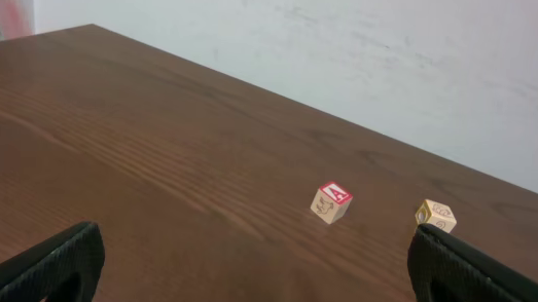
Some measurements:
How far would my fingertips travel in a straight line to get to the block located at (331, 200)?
11.3 in
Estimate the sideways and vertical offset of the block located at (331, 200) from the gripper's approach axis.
3.4 in to the right / 6.5 in down
